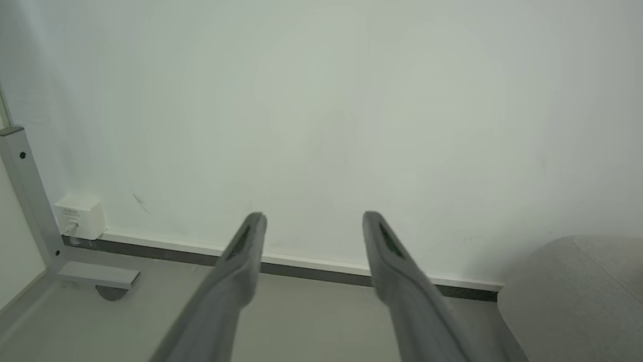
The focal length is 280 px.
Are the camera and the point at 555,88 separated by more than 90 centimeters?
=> No.
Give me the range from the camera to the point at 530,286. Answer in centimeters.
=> 57.2 centimeters.
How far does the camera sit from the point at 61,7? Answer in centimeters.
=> 48.4 centimeters.
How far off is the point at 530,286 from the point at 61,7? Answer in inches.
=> 42.1 inches.
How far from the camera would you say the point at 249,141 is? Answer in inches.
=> 23.6 inches.
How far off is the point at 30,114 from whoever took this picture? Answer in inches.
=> 22.1 inches.
